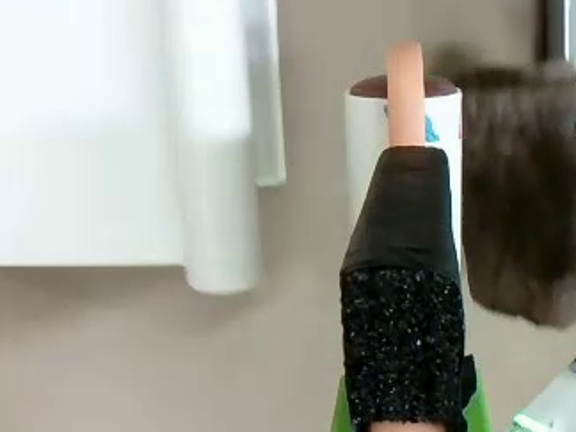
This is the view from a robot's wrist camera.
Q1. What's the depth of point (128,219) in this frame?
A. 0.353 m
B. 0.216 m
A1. B. 0.216 m

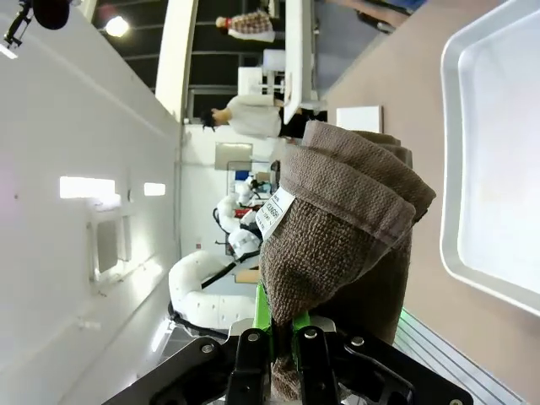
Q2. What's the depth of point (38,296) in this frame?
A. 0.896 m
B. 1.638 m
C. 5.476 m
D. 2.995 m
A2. B. 1.638 m

